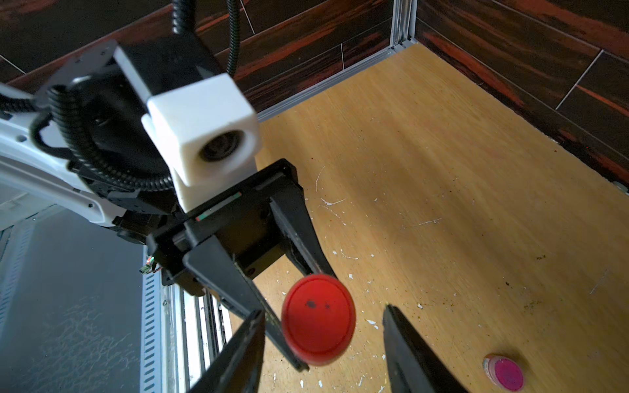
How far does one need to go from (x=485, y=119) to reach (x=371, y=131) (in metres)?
0.24

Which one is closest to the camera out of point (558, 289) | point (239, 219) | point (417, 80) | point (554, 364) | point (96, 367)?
point (239, 219)

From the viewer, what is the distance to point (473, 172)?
0.43m

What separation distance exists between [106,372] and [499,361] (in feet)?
2.16

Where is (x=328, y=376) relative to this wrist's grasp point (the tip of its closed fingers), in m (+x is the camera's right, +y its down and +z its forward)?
(0.015, 0.210, 0.242)

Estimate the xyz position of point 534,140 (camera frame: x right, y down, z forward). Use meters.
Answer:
(0.424, -0.099, 0.431)

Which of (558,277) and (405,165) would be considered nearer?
(558,277)

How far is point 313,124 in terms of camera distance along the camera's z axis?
58.4 centimetres

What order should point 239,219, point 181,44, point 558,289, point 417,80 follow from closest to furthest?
point 181,44 → point 239,219 → point 558,289 → point 417,80

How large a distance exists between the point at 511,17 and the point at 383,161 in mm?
329

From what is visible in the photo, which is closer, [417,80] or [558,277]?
[558,277]

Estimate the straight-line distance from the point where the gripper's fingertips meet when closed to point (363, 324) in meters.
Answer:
0.31

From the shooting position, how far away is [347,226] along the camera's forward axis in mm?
437

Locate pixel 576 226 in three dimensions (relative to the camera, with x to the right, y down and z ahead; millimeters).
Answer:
(413, 49, 352)

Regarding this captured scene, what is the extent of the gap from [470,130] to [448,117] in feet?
0.18

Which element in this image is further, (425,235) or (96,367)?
(96,367)

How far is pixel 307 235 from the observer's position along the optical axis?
5.44 inches

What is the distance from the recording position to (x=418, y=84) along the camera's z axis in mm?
565

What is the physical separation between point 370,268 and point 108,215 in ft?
1.42

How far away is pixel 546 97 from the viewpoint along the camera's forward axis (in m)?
0.41

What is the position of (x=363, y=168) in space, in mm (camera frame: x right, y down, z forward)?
(101, -54, 487)

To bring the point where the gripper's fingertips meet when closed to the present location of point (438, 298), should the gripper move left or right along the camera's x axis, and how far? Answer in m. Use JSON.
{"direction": "right", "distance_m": 0.190}

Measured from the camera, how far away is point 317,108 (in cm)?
60.8

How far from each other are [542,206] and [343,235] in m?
0.34

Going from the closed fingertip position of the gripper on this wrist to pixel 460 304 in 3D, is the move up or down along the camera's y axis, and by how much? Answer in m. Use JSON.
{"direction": "down", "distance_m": 0.107}

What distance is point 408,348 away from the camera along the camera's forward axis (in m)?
0.07

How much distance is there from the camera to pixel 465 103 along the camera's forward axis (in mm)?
504
